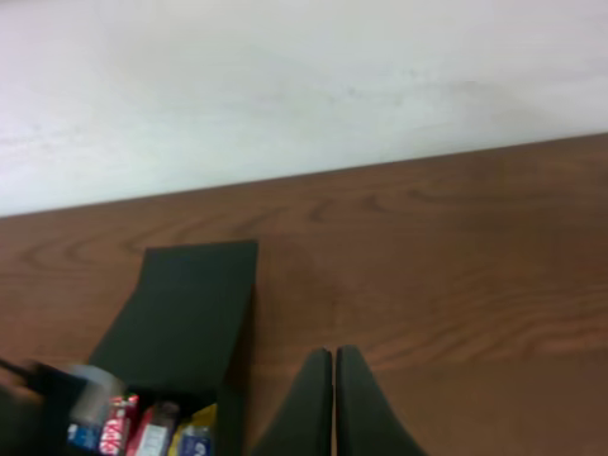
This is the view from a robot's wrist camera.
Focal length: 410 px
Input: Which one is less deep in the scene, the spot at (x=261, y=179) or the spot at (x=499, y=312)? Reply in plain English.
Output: Should be the spot at (x=499, y=312).
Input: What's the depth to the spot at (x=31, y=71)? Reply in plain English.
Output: 0.619 m or so.
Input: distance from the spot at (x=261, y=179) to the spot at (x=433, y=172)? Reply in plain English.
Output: approx 0.309 m
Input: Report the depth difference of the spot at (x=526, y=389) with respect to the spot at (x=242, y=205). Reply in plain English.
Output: Around -0.249 m, I think.
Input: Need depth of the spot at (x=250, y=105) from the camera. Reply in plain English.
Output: About 0.654 m.
